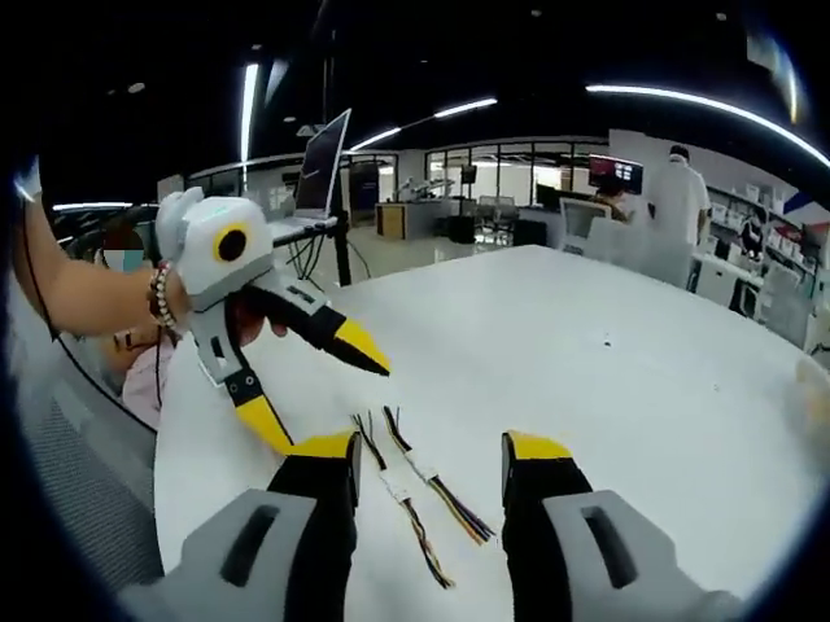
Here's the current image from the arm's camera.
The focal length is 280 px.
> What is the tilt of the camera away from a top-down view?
about 66°
